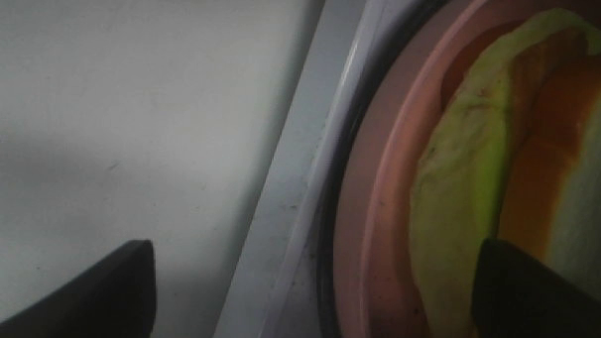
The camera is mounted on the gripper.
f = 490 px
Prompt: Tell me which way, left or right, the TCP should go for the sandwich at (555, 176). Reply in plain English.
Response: The side of the gripper that the sandwich at (555, 176) is on is the right.

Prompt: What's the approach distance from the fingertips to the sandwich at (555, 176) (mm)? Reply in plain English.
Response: The axial distance from the jaws to the sandwich at (555, 176) is 66 mm.

